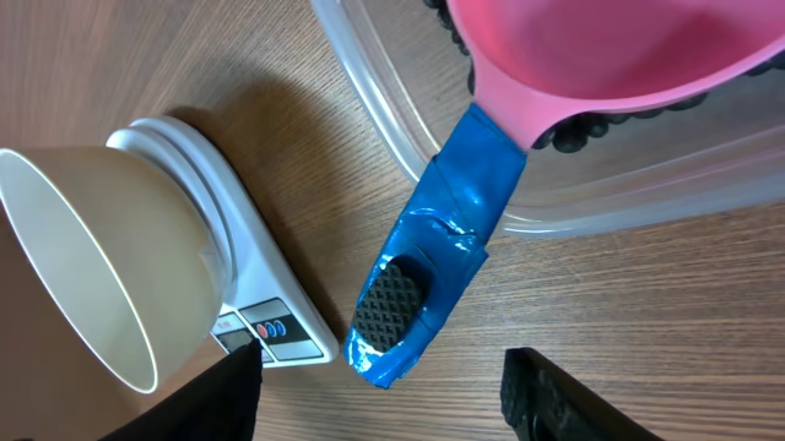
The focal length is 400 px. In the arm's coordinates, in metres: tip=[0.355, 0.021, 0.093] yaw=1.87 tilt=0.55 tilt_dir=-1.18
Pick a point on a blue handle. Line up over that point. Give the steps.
Blue handle: at (454, 210)
Where the gripper would land: (415, 331)
Error right in the picture ≈ 0.004 m
Error up in the picture ≈ 0.033 m
Picture right, in the arm's axes = (cos(yaw), sin(yaw)) = (cos(1.87), sin(1.87)) = (-0.295, 0.956)
Picture up, in the arm's axes = (-sin(yaw), cos(yaw)) = (-0.956, -0.295)
Move = error right · picture right + error up · picture up = 0.004 · (-0.295, 0.956) + 0.033 · (-0.956, -0.295) = (-0.033, -0.006) m
New position = tip + move = (0.355, 0.021) + (-0.033, -0.006) = (0.322, 0.015) m
Length of the move = √((-0.033)² + (-0.006)²) = 0.034 m
Lined up before the move (within 0.02 m)? 0.034 ≥ 0.02, so no
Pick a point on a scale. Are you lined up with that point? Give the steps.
Scale: at (268, 312)
Where the gripper would land: (415, 331)
Error right in the picture ≈ -0.158 m
Error up in the picture ≈ -0.120 m (measured in the arm's xy plane; from this camera angle, the point appears above the landing spot)
Picture right, in the arm's axes = (cos(yaw), sin(yaw)) = (cos(1.87), sin(1.87)) = (-0.295, 0.956)
Picture up, in the arm's axes = (-sin(yaw), cos(yaw)) = (-0.956, -0.295)
Move = error right · picture right + error up · picture up = -0.158 · (-0.295, 0.956) + (-0.120) · (-0.956, -0.295) = (0.161, -0.116) m
New position = tip + move = (0.355, 0.021) + (0.161, -0.116) = (0.516, -0.095) m
Length of the move = √(0.161² + (-0.116)²) = 0.198 m
Lined up (within 0.02 m)? 0.198 ≥ 0.02, so no
